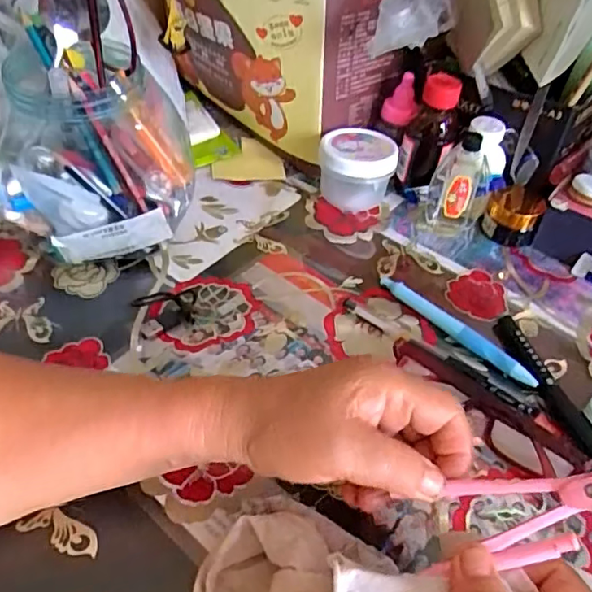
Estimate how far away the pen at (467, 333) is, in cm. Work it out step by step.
Edge pixels: (380, 277), (537, 386)
Real span parallel to the image plane ~ 13.7 cm
Span in the image = sqrt((537 - 380)**2 + (386 - 277)**2) = 191 px
Focal length ~ 560 px
Depth = focal length * real span / span in the image = 560 * 13.7 / 191 = 40.2 cm
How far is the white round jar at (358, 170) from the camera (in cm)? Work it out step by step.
Edge pixels: (357, 127), (357, 212)
Real span parallel to the image plane ~ 7.5 cm
Span in the image = 212 - 127 = 85 px
Depth = focal length * real span / span in the image = 560 * 7.5 / 85 = 49.4 cm
